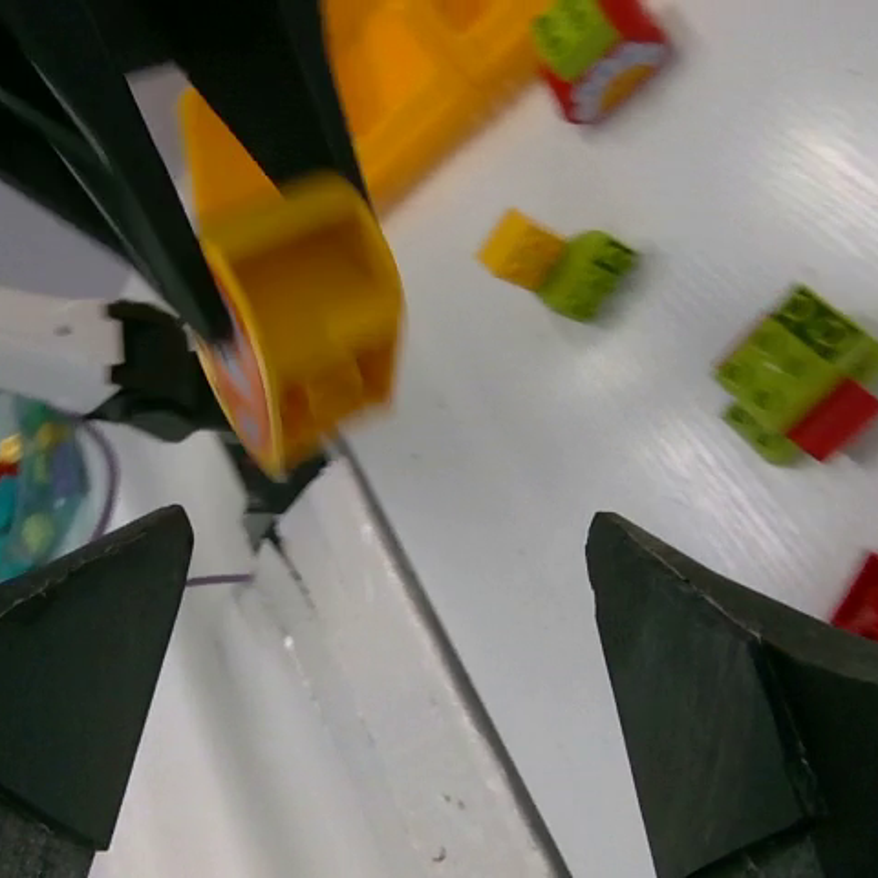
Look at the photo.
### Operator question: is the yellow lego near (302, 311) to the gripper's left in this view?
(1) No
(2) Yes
(2)

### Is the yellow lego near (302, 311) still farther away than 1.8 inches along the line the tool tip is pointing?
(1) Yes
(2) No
(2)

